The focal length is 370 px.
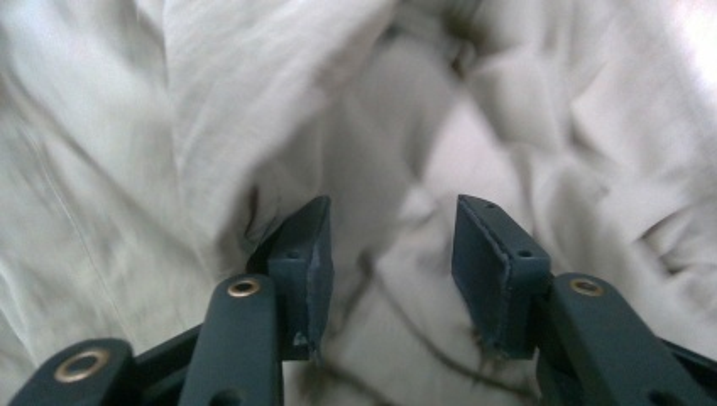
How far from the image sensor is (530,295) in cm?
7.4

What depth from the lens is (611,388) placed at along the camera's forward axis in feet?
0.16

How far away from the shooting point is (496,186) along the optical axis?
15.6 cm

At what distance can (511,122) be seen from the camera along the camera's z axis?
0.17m

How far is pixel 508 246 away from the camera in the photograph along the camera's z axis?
78mm

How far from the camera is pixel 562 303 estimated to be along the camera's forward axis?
0.215 ft

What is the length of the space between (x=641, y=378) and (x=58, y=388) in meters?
0.08

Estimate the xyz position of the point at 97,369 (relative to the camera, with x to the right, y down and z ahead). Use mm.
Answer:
(-38, 24, 53)

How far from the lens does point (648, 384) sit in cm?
4.8

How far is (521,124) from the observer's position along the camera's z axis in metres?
0.17

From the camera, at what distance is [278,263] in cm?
7.5

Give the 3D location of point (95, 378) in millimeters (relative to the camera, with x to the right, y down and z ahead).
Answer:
(-38, 25, 52)

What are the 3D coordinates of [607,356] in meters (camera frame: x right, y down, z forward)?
(0.037, 0.022, 0.053)
